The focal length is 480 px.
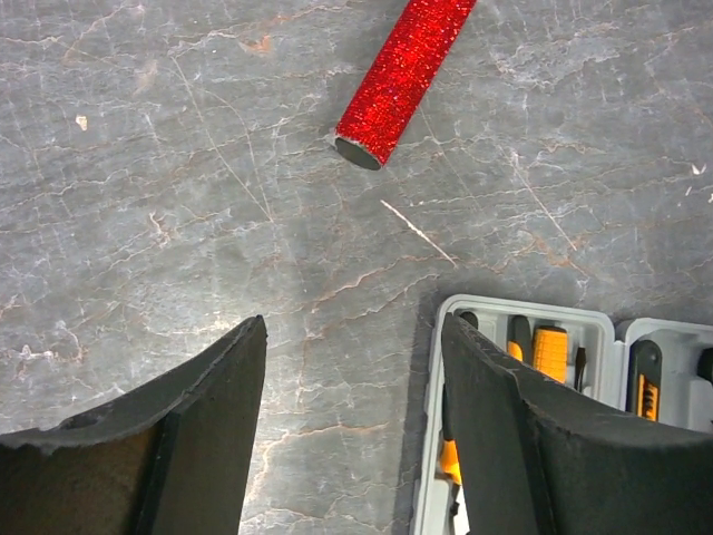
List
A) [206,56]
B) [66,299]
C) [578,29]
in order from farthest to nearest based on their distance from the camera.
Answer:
[578,29] > [206,56] > [66,299]

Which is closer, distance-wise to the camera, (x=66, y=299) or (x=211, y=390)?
(x=211, y=390)

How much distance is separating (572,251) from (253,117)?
9.46 inches

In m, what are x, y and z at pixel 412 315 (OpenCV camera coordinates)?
(0.038, 0.033, 0.326)

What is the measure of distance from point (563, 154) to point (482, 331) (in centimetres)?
14.2

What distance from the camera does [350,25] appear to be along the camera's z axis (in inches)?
13.17

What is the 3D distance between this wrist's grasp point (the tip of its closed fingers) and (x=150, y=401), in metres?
0.074

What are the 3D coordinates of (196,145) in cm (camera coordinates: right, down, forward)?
(-10.5, -8.0, 31.7)

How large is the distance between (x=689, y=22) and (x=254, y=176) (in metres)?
0.350

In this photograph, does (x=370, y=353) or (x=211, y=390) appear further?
(x=370, y=353)

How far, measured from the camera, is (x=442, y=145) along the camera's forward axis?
33.6cm

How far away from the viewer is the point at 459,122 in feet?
1.111

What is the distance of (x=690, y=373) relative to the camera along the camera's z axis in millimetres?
338

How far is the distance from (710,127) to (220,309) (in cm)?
38.5

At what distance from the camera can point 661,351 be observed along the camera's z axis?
323mm

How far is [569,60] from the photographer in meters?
0.352

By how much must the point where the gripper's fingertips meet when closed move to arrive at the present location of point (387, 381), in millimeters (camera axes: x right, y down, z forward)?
(21, 57, 172)

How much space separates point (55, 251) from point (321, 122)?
189 millimetres

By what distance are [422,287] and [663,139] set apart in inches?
8.51

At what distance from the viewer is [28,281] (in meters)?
0.300

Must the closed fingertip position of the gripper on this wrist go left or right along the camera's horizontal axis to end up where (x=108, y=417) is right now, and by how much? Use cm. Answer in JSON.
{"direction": "left", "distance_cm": 3.8}

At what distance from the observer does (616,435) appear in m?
0.062

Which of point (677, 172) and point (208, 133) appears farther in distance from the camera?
point (677, 172)

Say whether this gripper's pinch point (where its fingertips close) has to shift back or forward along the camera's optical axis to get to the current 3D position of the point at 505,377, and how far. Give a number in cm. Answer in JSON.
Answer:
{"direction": "back", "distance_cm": 5.5}

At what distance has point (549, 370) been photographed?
1.011ft

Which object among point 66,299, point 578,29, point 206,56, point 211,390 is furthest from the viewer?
point 578,29

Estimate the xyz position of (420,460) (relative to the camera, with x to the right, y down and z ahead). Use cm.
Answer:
(4.3, 12.9, 32.0)
